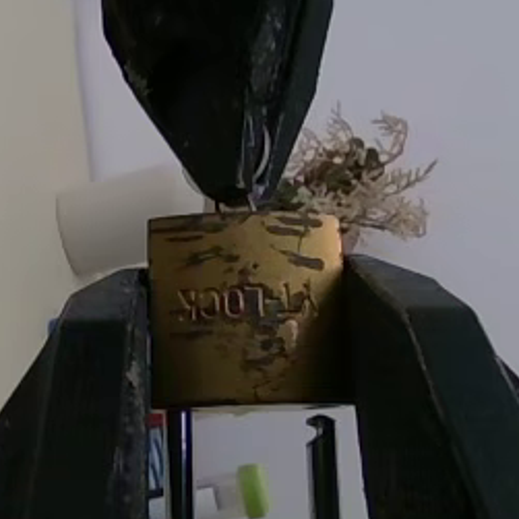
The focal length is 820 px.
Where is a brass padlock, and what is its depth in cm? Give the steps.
Position in the image: (245, 282)
Opposite edges: (244, 211), (250, 404)
Size in pixels = sqrt((250 - 244)^2 + (404 - 211)^2) = 193 px
Real size: about 2.2 cm
Depth = focal length * real size / size in pixels = 820 * 2.2 / 193 = 9.3 cm
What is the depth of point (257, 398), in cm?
9.2
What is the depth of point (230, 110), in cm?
10.3
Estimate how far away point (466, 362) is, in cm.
7.2
